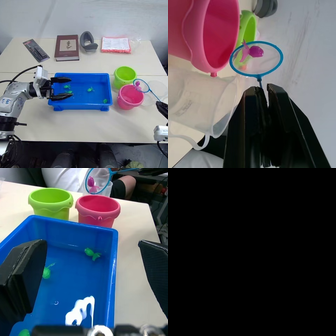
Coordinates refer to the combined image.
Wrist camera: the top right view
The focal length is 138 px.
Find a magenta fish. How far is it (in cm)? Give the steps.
Location: (253, 51)
Endpoints: (242, 51), (263, 53)
Span in the image = √((263 − 242)² + (53 − 51)²) = 21 px
Physical span ≈ 3.0 cm
Distance = focal length × physical span / span in the image = 138 × 3.0 / 21 = 19.7 cm
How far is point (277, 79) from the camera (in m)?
0.74
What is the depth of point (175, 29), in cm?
13.9
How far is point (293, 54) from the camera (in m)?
0.71
